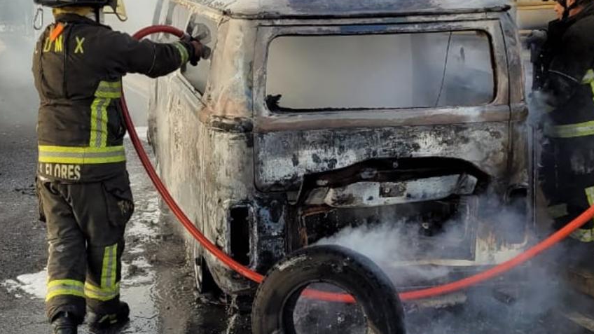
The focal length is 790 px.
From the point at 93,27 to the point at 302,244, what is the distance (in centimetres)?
152

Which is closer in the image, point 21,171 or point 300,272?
point 300,272

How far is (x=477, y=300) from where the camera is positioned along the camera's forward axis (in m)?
4.56

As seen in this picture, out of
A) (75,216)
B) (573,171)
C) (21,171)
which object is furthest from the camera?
(21,171)

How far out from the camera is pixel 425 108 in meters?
3.83

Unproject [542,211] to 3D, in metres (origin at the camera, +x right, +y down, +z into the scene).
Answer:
(1.62, 0.30, 5.25)

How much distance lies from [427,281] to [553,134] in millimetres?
1536

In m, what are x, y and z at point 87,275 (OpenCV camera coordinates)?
(-1.15, 0.60, 4.32)

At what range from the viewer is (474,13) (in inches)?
153

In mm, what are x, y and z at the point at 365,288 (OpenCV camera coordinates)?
(299, 526, 3429)

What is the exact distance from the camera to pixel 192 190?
14.0 feet

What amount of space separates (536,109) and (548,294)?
114 centimetres

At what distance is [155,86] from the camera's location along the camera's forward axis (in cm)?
609

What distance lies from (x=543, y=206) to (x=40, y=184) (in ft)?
10.5

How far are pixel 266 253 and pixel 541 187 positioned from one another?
229 cm

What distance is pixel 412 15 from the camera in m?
3.81

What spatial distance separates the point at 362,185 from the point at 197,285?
1.27 meters

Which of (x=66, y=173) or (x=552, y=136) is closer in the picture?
(x=66, y=173)

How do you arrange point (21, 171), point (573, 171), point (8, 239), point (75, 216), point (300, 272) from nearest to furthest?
point (300, 272) → point (75, 216) → point (573, 171) → point (8, 239) → point (21, 171)

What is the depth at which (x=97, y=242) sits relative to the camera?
4152 millimetres

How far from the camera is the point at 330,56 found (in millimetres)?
4528

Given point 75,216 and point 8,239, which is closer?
point 75,216

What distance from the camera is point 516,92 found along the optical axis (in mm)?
3953
